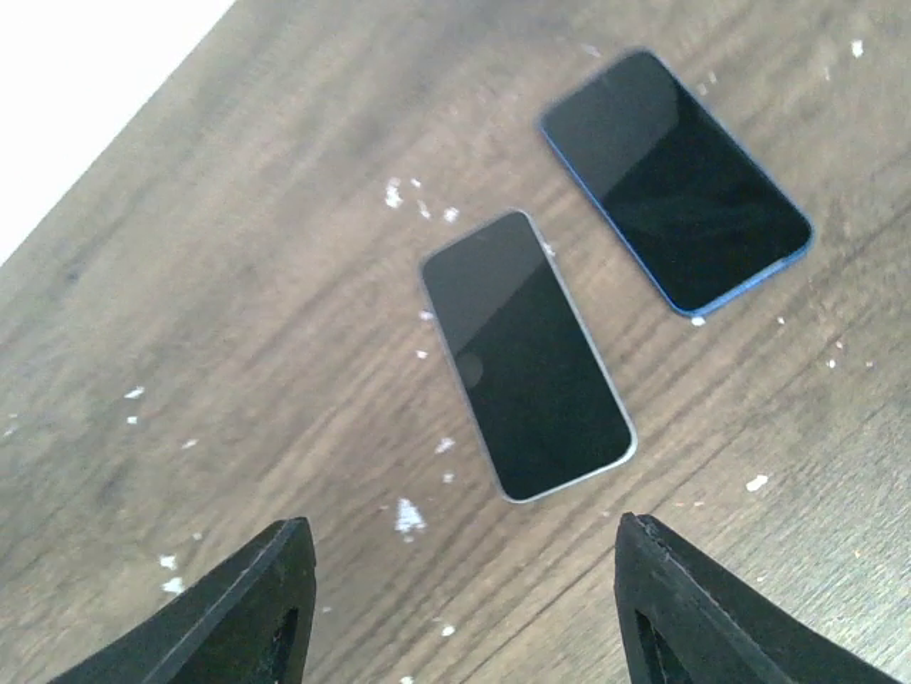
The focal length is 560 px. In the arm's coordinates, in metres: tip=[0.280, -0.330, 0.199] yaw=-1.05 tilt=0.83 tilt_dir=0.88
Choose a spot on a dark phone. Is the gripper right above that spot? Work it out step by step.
Dark phone: at (551, 419)
Spot straight below the gripper: (607, 542)
Gap right in the image ≈ -0.020 m
Gap up in the image ≈ 0.057 m
Image right, in the arm's axes = (cos(yaw), sin(yaw)) = (cos(-1.05), sin(-1.05)) = (0.498, -0.867)
Image up, in the arm's axes = (-sin(yaw), cos(yaw)) = (0.867, 0.498)
Move = gap right · image right + gap up · image up = -0.020 · (0.498, -0.867) + 0.057 · (0.867, 0.498) = (0.039, 0.046) m
Target = tip + move = (0.280, -0.330) + (0.039, 0.046) = (0.319, -0.284) m
Length of the move = √(0.039² + 0.046²) = 0.060 m
Lined up (within 0.02 m)? 0.060 ≥ 0.02, so no
